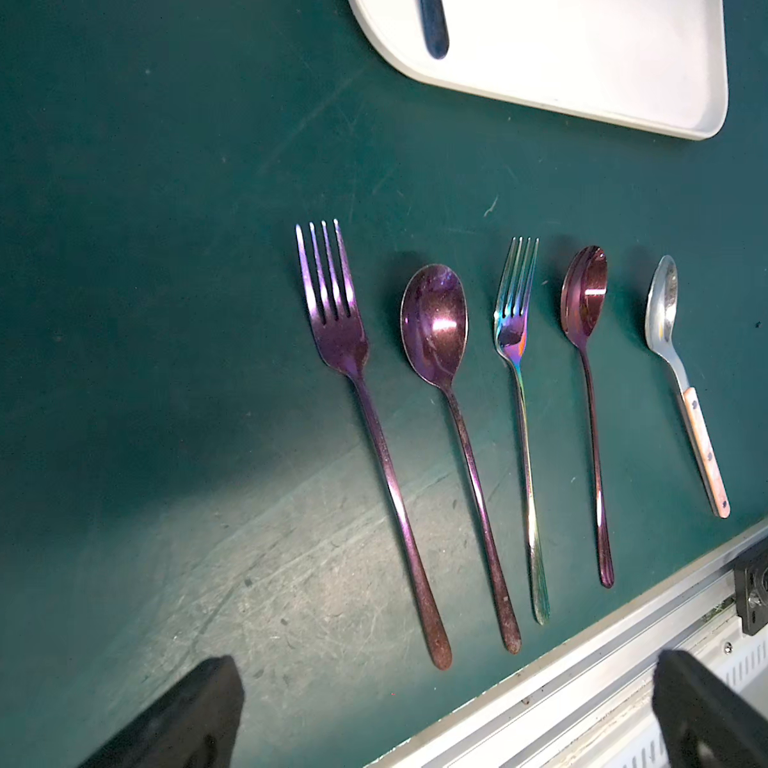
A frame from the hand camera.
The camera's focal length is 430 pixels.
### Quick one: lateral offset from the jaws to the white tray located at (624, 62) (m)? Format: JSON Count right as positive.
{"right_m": 0.115}

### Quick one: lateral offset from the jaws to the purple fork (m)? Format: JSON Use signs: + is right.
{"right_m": -0.050}

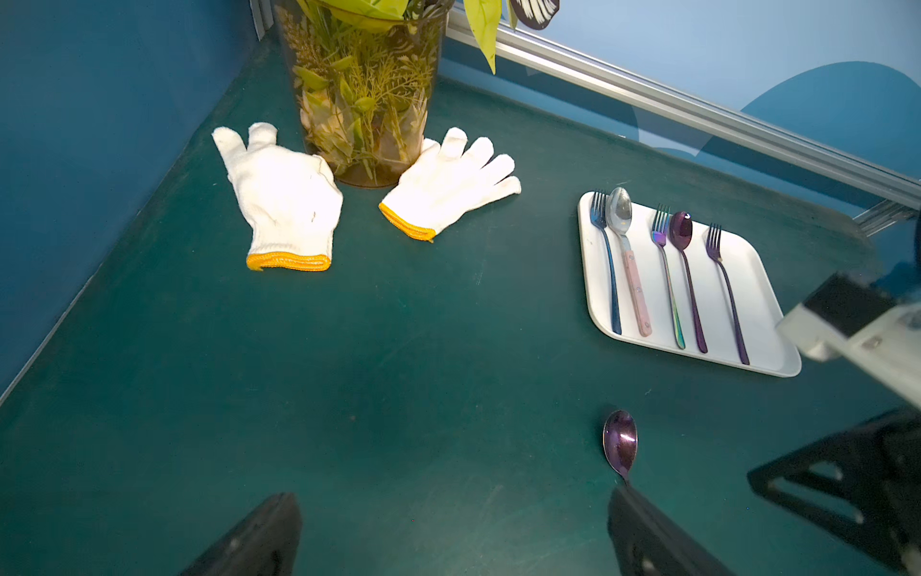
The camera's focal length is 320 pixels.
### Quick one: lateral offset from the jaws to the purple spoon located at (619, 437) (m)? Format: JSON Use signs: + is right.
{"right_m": 0.152}

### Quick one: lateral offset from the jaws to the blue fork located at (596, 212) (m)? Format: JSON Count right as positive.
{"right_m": 0.190}

